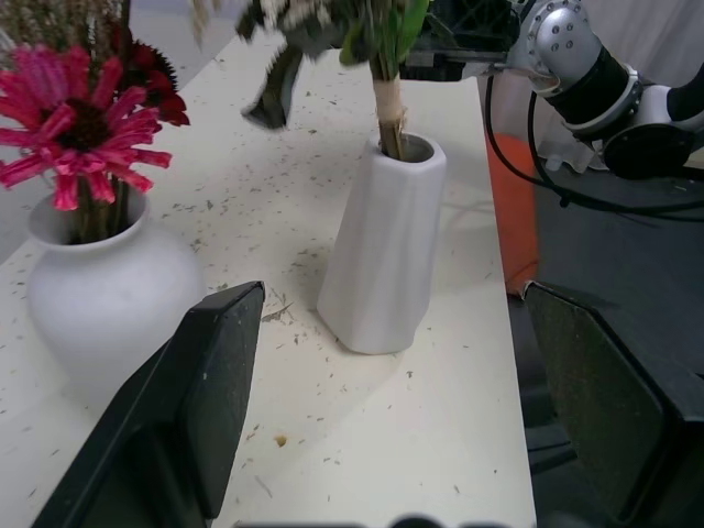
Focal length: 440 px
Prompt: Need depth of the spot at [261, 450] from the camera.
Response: Close to 24.9 centimeters.

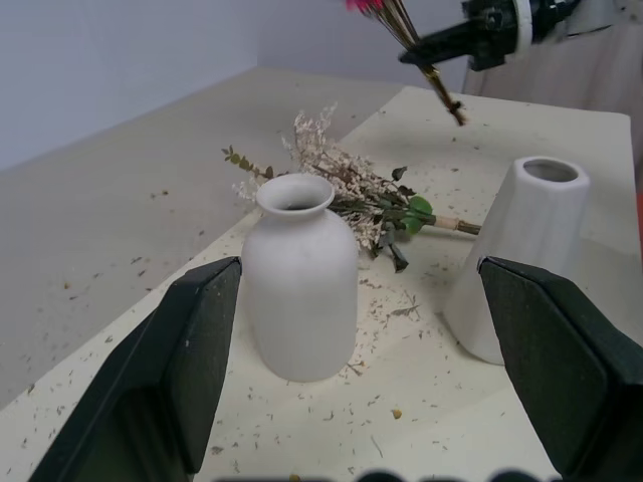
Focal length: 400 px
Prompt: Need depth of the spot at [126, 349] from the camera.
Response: Close to 6.5 centimeters.

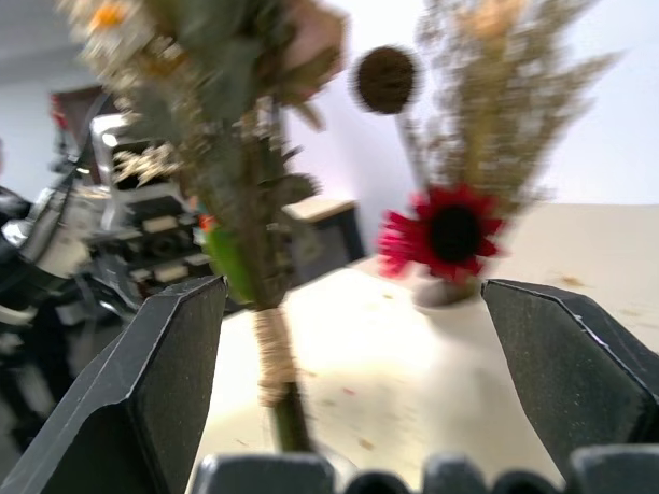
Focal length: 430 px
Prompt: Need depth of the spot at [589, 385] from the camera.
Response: Close to 6.9 centimeters.

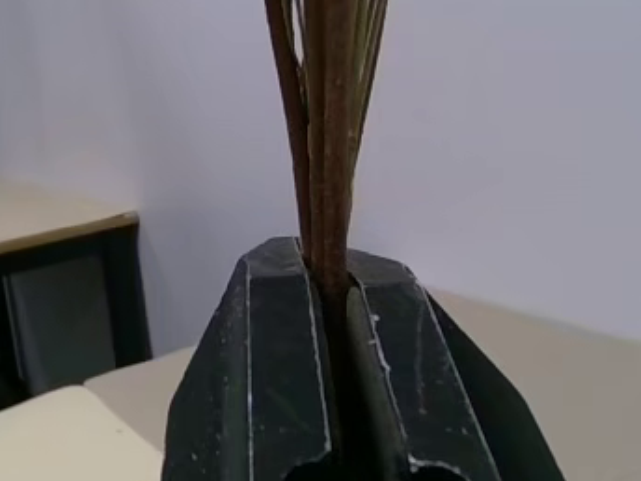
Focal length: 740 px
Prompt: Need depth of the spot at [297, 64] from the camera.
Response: Close to 7.8 centimeters.

